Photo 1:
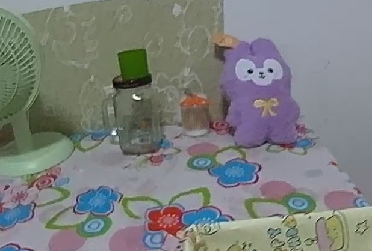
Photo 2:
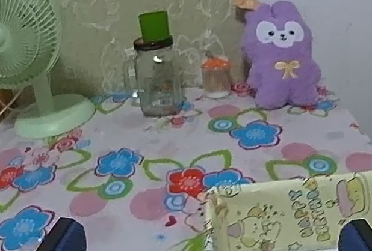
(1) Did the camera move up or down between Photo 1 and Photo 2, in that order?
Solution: Down.
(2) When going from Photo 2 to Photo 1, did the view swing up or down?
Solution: Up.
